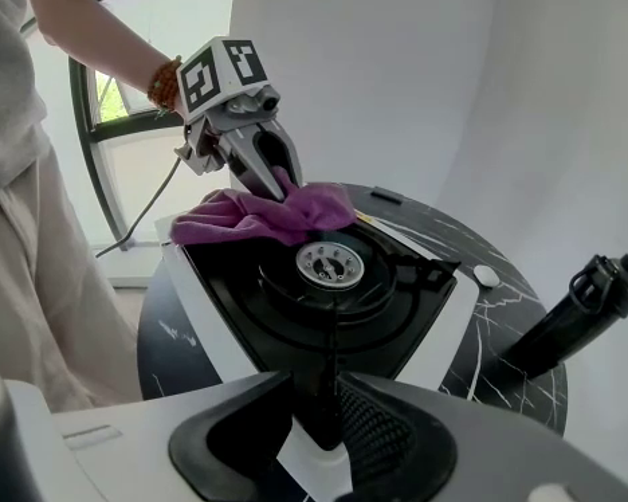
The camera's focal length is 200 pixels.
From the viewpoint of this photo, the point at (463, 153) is 84 centimeters away.
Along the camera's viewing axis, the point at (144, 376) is 15 centimeters out.
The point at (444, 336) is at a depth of 14 centimeters.
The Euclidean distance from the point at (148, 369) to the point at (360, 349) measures 22 centimeters.
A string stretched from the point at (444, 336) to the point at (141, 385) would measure 29 centimeters.
